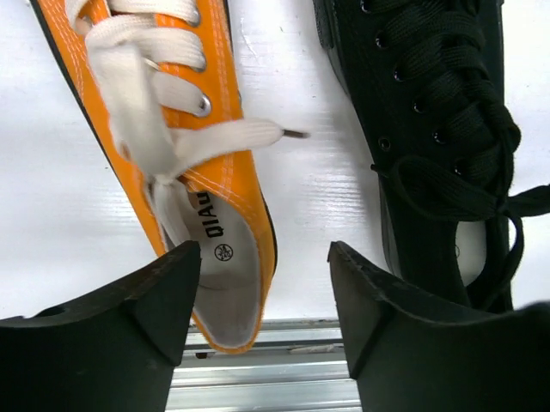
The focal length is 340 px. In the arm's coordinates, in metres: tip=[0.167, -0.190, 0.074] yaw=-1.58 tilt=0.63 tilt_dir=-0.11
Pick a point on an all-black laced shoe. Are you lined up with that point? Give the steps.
All-black laced shoe: pixel (417, 63)
Going straight down, the gripper lands at: (260, 209)
Offset right in the picture ~ 0.067 m
Offset up in the picture ~ 0.078 m
Picture right, in the arm's axes = (cos(yaw), sin(yaw)) = (cos(-1.58), sin(-1.58)) = (-0.009, -1.000)
Picture up, in the arm's axes = (-sin(yaw), cos(yaw)) = (1.000, -0.009)
Move = offset right * picture right + offset up * picture up = 0.067 * (-0.009, -1.000) + 0.078 * (1.000, -0.009) = (0.077, -0.068) m
New position = tip + move = (0.167, -0.190) + (0.077, -0.068) = (0.244, -0.258) m
Distance to move = sqrt(0.077**2 + (-0.068)**2) = 0.103 m
Lined up (within 0.02 m)? 0.103 >= 0.02, so no
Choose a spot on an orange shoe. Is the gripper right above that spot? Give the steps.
Orange shoe: pixel (153, 105)
Going straight down, the gripper lands at: (260, 209)
Offset right in the picture ~ -0.039 m
Offset up in the picture ~ 0.061 m
Picture right, in the arm's axes = (cos(yaw), sin(yaw)) = (cos(-1.58), sin(-1.58)) = (-0.009, -1.000)
Picture up, in the arm's axes = (-sin(yaw), cos(yaw)) = (1.000, -0.009)
Move = offset right * picture right + offset up * picture up = -0.039 * (-0.009, -1.000) + 0.061 * (1.000, -0.009) = (0.061, 0.038) m
New position = tip + move = (0.167, -0.190) + (0.061, 0.038) = (0.228, -0.152) m
Distance to move = sqrt(0.061**2 + 0.038**2) = 0.072 m
Lined up (within 0.02 m)? 0.072 >= 0.02, so no
